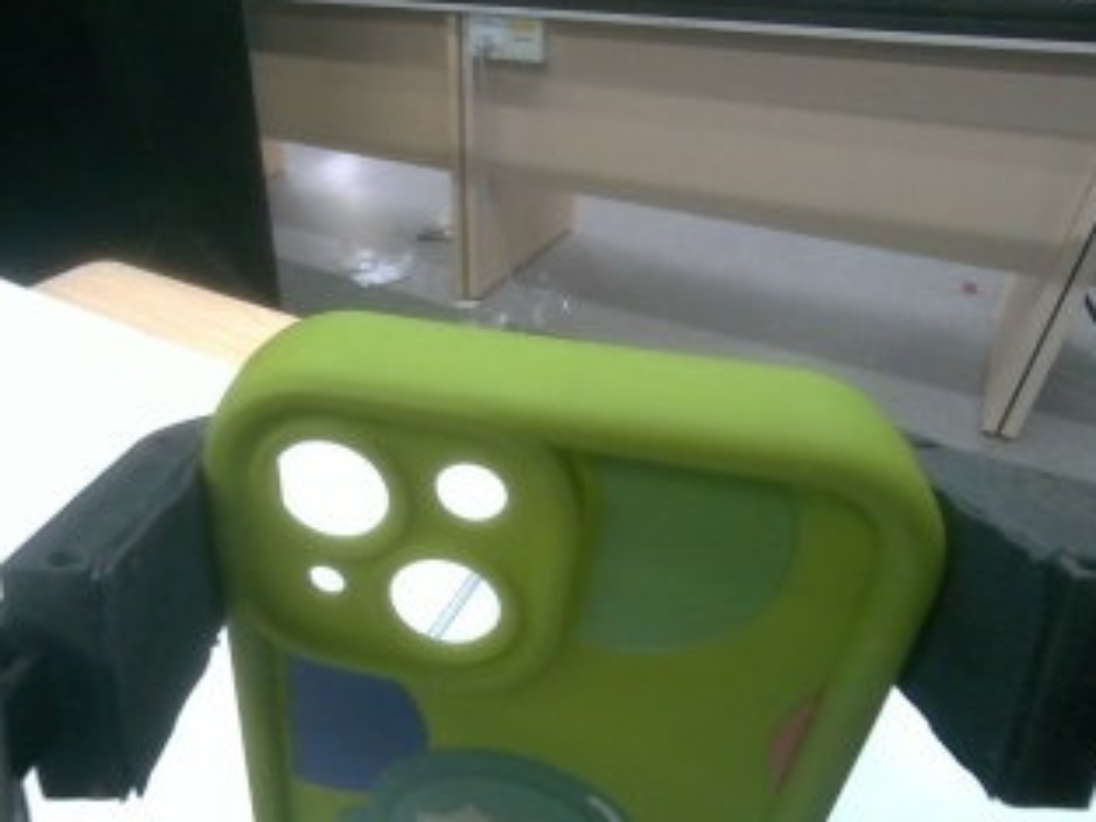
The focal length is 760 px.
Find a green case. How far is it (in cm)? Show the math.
Pixel: (579, 550)
Opposite edges: (222, 568), (940, 568)
Size in the image = 940 − 222 = 718 px
Real size ≈ 7.6 cm
Depth = focal length × real size ÷ size in the image = 760 × 7.6 ÷ 718 = 8.0 cm
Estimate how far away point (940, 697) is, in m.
0.079
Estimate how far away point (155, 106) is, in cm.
142.0
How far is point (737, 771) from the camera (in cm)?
8.8
